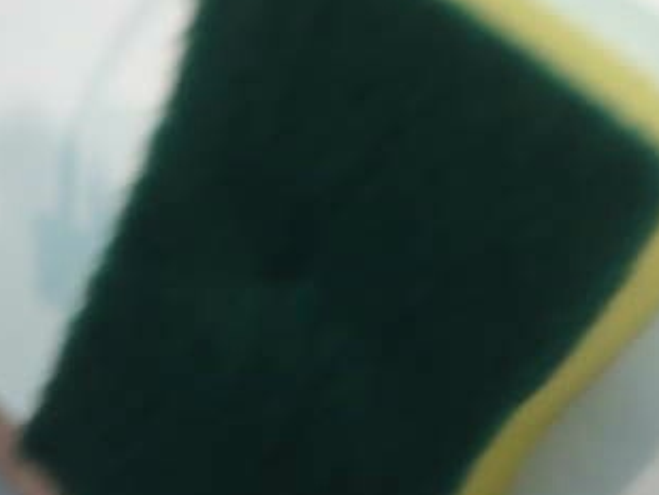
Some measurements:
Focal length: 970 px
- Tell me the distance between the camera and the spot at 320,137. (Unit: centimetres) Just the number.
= 12.4
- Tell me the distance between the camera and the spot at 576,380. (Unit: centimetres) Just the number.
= 12.4
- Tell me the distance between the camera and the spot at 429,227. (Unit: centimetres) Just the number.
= 11.5
